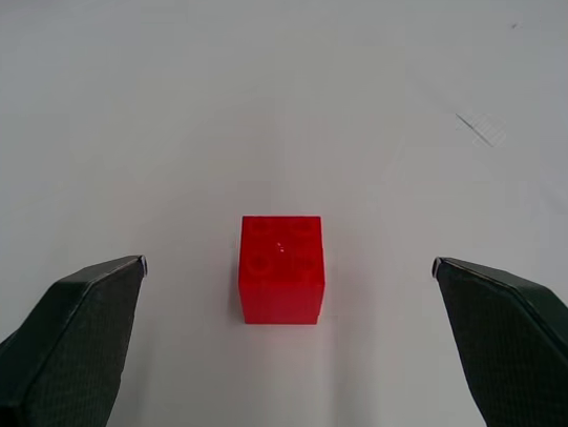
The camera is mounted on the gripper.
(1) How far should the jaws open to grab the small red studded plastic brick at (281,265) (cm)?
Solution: 2.9 cm
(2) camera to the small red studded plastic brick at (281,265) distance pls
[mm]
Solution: 142 mm
